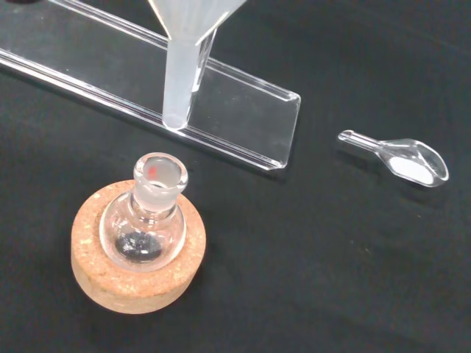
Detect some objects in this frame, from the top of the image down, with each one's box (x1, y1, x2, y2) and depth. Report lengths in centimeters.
1. clear plastic stand: [0, 0, 300, 170], 37.1 cm
2. glass weighing scoop: [338, 130, 449, 188], 40.7 cm
3. glass round-bottom flask: [99, 153, 188, 272], 24.6 cm

